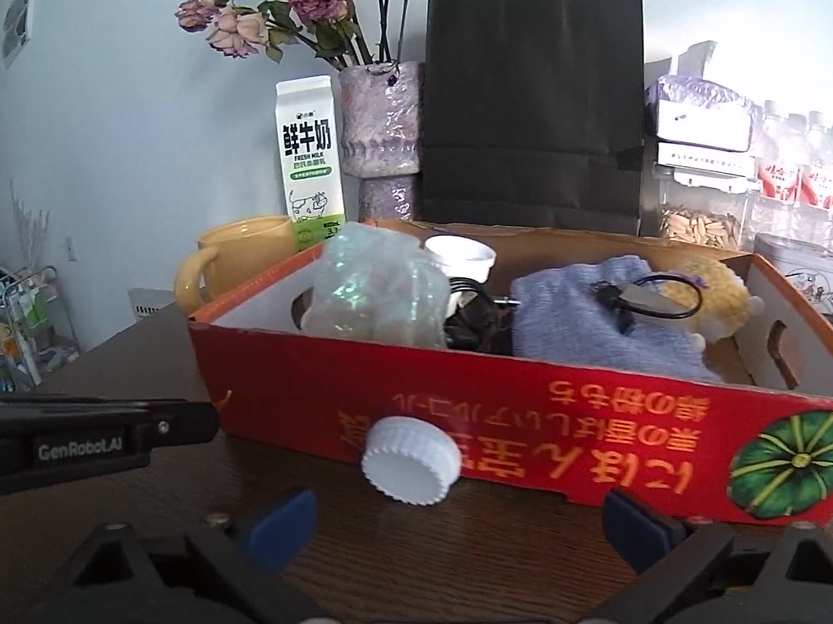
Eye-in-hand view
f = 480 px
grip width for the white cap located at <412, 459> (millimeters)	40
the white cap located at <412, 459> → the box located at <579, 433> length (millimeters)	65
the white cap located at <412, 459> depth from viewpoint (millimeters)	183
